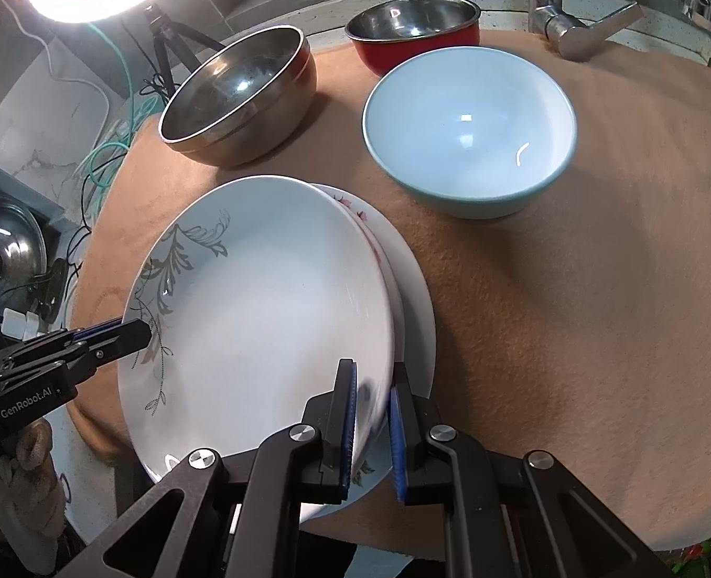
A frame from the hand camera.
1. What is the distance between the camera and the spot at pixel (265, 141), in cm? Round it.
22
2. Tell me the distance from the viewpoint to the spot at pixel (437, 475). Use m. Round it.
0.07
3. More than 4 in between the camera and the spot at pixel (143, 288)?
Yes.
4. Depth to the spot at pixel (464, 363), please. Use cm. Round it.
16
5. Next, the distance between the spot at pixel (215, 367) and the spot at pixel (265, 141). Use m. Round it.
0.16
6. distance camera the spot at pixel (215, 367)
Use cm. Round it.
18
